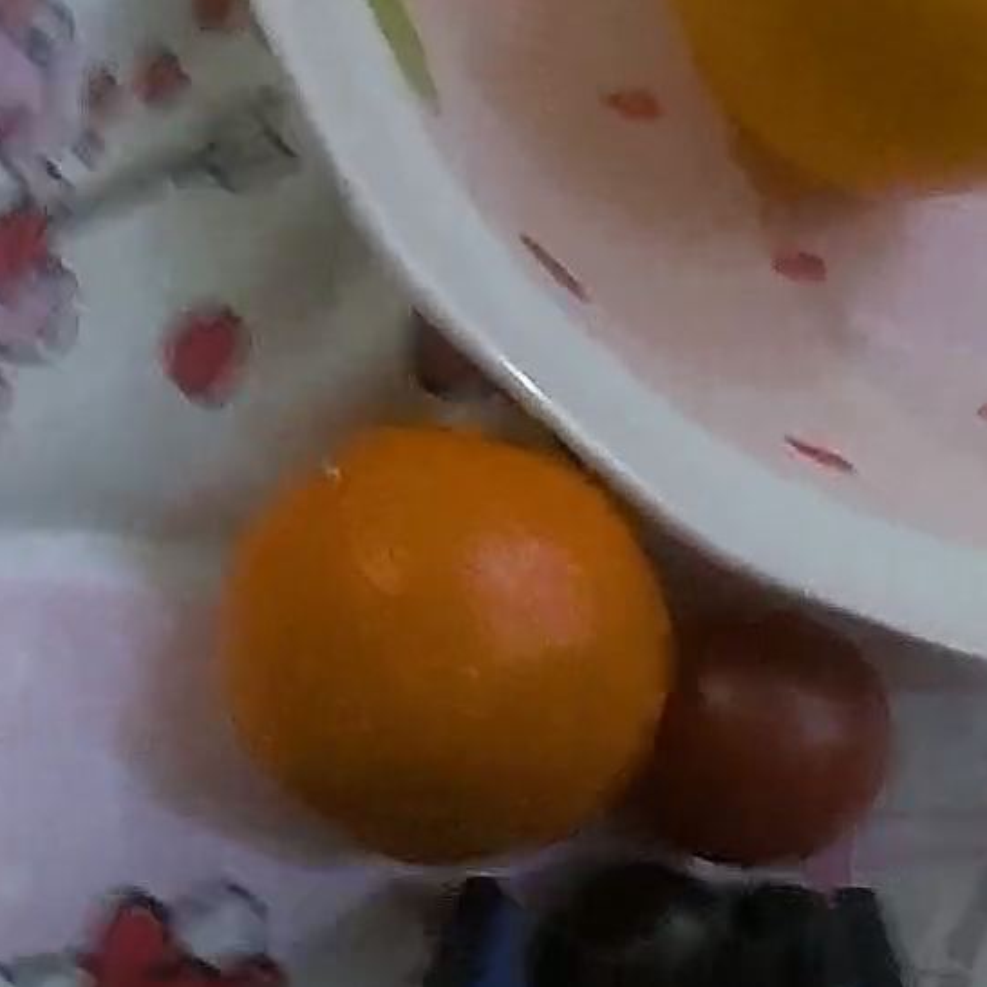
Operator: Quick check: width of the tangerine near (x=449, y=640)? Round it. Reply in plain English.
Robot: Approximately 4 centimeters.
